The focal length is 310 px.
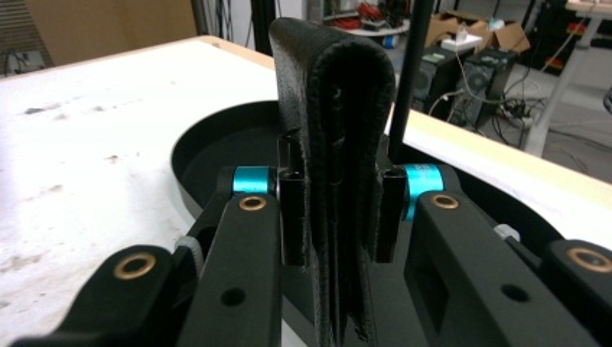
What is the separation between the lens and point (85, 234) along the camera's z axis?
0.711 feet

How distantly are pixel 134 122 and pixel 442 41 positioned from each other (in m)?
1.581

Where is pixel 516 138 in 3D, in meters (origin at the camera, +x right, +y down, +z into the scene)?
(1.029, -0.171, 1.526)

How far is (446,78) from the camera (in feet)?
4.714

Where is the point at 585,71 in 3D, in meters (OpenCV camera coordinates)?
(1.510, -0.548, 1.686)

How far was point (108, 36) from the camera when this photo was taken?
1.549m

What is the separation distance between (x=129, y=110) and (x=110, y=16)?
4.999 feet

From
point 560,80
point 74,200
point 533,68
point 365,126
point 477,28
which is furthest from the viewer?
point 533,68

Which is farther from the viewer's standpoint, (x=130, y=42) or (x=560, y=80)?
(x=130, y=42)

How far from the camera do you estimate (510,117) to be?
5.431 ft

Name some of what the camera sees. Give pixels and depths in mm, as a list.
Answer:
- black wallet (332, 145): 79 mm

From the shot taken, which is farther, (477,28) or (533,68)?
(533,68)

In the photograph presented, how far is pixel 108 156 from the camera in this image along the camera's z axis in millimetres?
291

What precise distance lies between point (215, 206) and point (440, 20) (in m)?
2.673

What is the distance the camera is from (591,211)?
0.237 metres

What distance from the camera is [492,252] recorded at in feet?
0.192

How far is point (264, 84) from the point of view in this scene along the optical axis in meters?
0.424

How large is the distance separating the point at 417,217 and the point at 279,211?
0.109 feet
